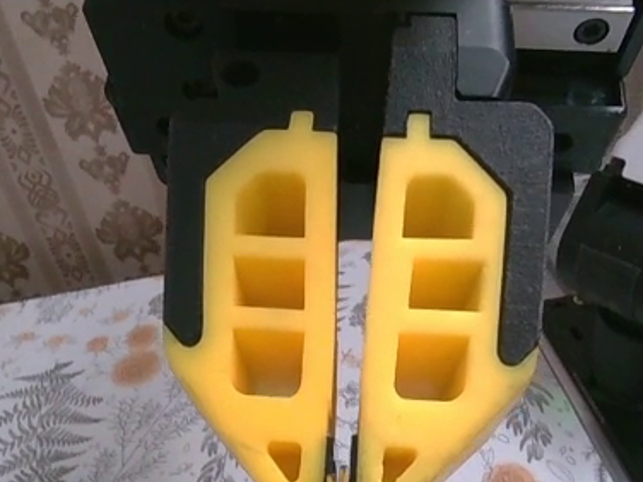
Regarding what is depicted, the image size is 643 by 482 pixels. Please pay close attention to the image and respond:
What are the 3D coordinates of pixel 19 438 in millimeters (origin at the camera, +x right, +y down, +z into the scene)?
(-223, 146, 478)

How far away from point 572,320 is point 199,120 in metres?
0.43

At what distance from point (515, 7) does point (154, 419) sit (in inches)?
16.61

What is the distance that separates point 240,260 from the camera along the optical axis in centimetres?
10.2

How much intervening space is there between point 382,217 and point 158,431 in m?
0.41

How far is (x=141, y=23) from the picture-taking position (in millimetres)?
115

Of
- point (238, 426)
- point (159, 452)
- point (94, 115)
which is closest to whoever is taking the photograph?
point (238, 426)

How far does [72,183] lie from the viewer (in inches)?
25.58

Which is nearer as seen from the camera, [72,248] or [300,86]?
[300,86]

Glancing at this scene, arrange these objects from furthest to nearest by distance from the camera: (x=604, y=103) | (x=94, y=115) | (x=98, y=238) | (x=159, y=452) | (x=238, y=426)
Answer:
(x=98, y=238), (x=94, y=115), (x=159, y=452), (x=604, y=103), (x=238, y=426)

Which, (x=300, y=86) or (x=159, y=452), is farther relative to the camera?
(x=159, y=452)

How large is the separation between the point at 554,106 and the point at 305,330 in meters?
0.07

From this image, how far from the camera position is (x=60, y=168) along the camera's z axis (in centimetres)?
64.2

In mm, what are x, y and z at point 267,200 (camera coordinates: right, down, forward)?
(-9, -6, 109)

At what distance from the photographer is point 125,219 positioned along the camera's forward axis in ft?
2.21

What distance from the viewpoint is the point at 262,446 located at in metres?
0.10

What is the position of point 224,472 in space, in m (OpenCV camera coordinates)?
(-0.063, 0.151, 0.421)

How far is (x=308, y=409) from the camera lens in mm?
96

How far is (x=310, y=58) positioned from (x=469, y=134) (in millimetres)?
29

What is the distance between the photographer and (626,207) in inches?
13.67

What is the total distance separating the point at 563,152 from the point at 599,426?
0.32m

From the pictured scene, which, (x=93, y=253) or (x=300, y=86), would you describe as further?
(x=93, y=253)

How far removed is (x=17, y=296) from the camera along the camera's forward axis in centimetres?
70.9
